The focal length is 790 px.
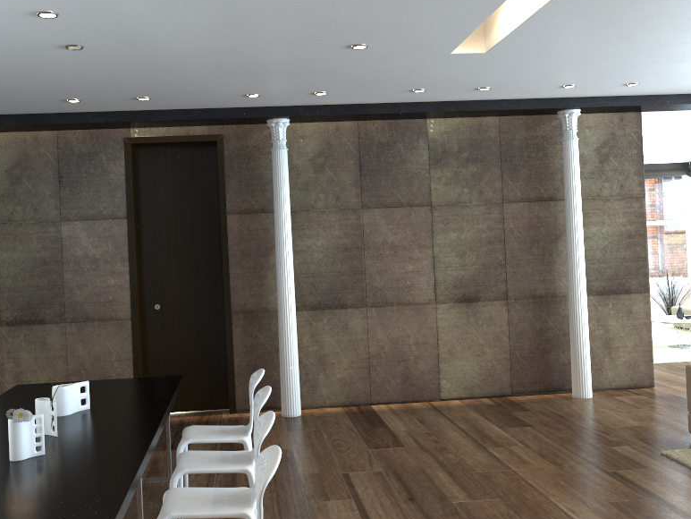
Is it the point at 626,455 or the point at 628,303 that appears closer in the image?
the point at 626,455

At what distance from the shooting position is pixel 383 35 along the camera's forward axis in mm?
5200

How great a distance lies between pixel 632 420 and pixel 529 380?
1405mm

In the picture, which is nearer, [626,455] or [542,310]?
[626,455]

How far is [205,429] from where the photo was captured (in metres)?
5.27

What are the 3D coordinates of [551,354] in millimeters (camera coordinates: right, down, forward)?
(2131, 987, 8365)

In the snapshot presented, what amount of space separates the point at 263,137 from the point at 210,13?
3.45 m

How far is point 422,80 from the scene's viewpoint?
264 inches

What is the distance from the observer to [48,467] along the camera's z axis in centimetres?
336

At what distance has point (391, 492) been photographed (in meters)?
5.24

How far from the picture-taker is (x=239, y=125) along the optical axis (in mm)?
7917

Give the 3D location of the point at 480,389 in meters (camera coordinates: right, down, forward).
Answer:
(1.39, 1.34, 8.27)

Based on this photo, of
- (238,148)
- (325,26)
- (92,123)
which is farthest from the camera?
(238,148)

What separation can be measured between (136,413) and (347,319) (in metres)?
3.83

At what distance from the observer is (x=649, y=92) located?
789 cm

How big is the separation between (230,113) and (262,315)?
203 cm

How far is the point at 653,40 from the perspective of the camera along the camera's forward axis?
5765 millimetres

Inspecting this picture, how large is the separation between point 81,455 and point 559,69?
16.0 ft

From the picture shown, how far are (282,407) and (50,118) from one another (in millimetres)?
3524

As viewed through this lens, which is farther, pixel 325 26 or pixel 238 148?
pixel 238 148

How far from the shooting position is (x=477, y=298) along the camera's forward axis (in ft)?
27.1

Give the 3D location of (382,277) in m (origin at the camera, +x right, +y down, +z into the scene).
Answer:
(0.37, 0.19, 8.12)

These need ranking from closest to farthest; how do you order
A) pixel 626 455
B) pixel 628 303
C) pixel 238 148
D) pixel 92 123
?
pixel 626 455, pixel 92 123, pixel 238 148, pixel 628 303
